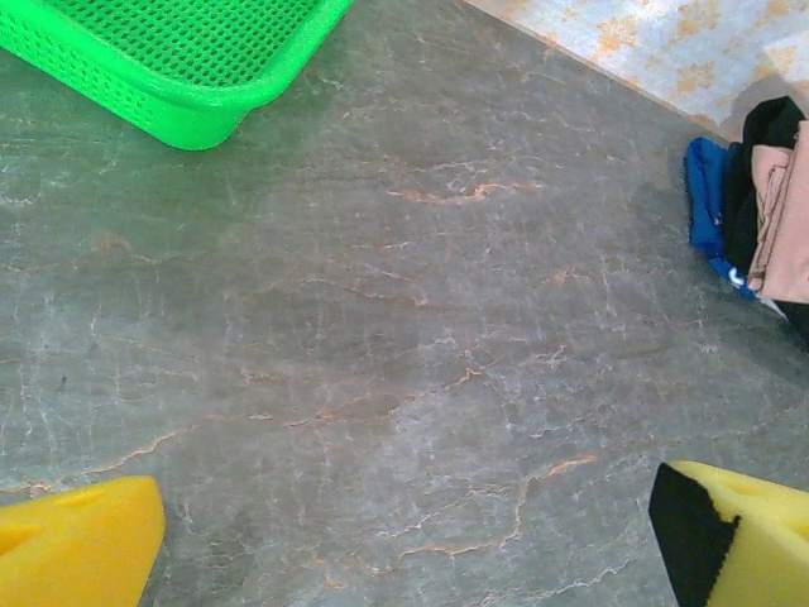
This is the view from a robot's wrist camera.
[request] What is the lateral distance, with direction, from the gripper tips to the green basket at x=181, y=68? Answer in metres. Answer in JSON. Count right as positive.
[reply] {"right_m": -0.175}
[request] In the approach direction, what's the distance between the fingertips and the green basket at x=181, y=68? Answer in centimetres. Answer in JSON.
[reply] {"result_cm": 35.2}
